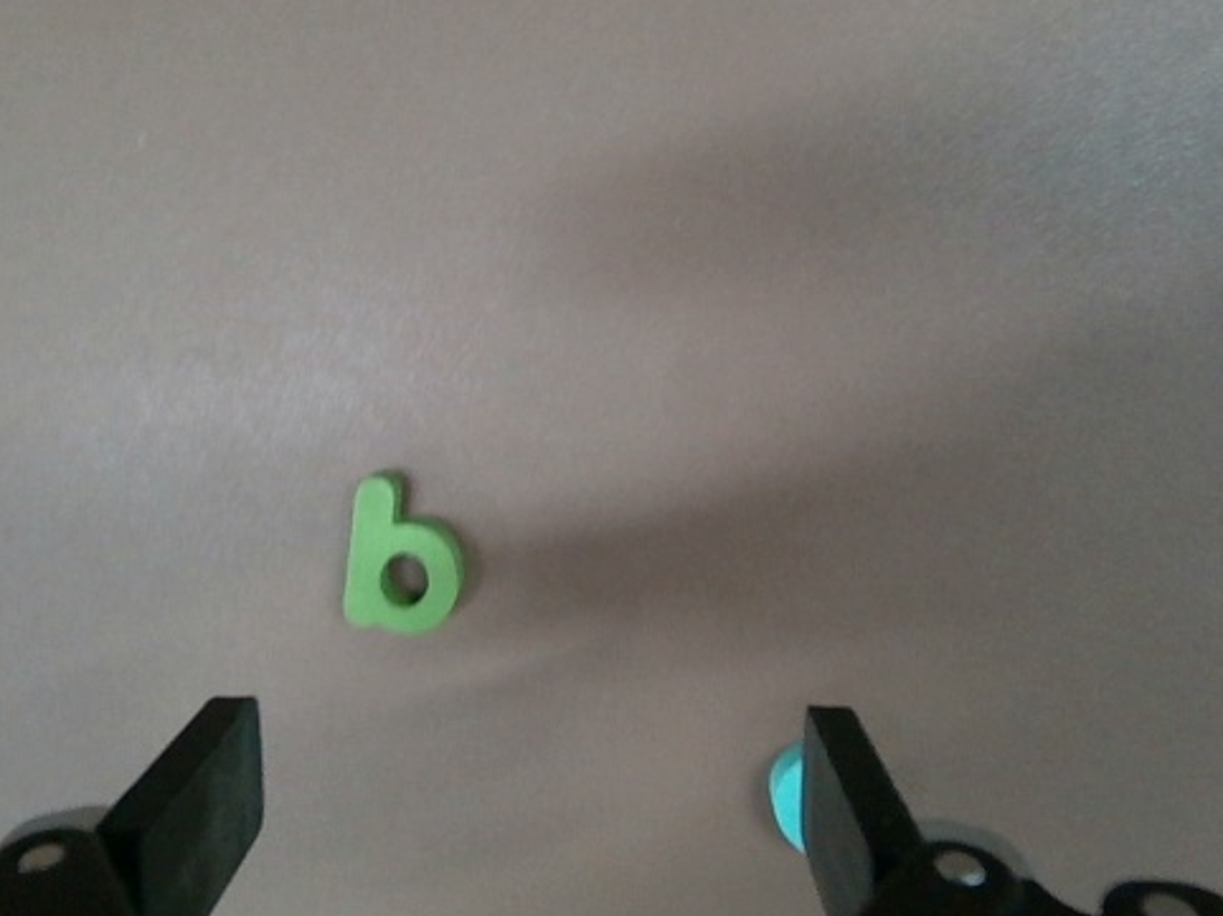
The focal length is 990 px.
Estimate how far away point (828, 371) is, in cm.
20.9
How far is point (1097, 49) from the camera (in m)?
0.20
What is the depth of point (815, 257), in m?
0.21
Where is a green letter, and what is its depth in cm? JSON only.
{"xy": [379, 539], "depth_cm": 21.0}
